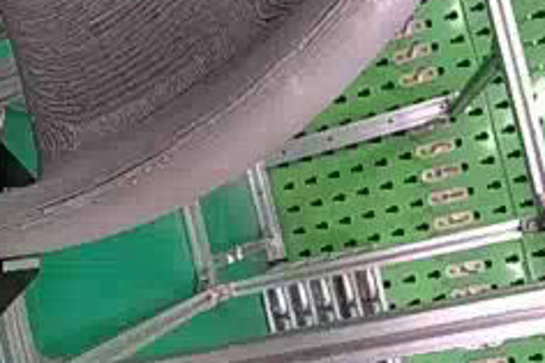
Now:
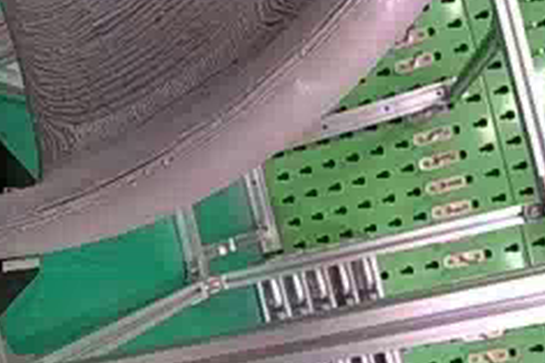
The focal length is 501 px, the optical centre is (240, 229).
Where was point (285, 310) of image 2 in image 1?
[290, 318]
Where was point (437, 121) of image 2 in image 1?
[439, 134]
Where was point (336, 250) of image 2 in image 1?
[340, 260]
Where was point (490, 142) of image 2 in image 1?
[491, 155]
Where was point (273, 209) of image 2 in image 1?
[279, 218]
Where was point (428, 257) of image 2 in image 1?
[430, 267]
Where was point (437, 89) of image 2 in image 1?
[440, 102]
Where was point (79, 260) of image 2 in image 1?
[100, 268]
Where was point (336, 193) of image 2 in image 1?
[340, 202]
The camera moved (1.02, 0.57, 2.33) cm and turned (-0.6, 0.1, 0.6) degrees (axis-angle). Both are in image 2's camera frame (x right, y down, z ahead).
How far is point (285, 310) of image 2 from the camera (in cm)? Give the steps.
Same point in image 1: (290, 318)
Lens distortion: small
Corrected for the turn = (290, 318) rotated by (0.6, -0.1, -0.6) degrees = (290, 312)
Parallax in x = 290 − 285 = 5 px, too small to triangulate
Depth ≈ 92.1 cm
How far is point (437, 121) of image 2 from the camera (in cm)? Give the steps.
Same point in image 1: (439, 134)
Lens distortion: small
Corrected for the turn = (439, 134) rotated by (0.6, -0.1, -0.6) degrees = (437, 127)
Parallax in y = 127 − 121 = 6 px, too small to triangulate
Depth ≈ 98.0 cm
